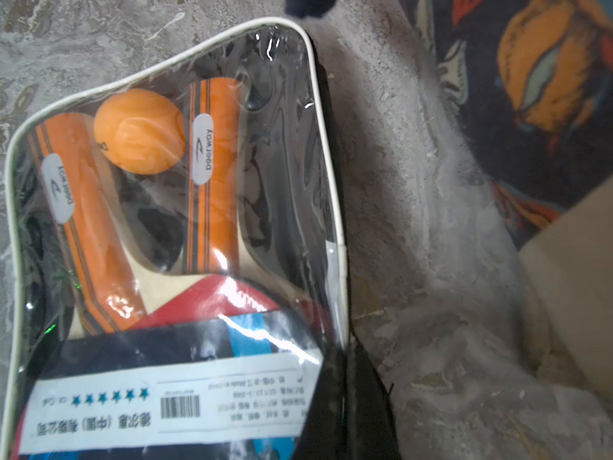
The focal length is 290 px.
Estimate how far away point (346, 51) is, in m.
0.178
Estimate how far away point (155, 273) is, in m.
0.122
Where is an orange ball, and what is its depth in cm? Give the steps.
Pixel: (138, 124)
Endpoints: (93, 131), (184, 131)
Span in the image = 184 - 93 = 91 px
Real span ≈ 4.4 cm
Depth = focal length * real span / span in the image = 290 * 4.4 / 91 = 14.0 cm
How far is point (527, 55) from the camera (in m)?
0.063
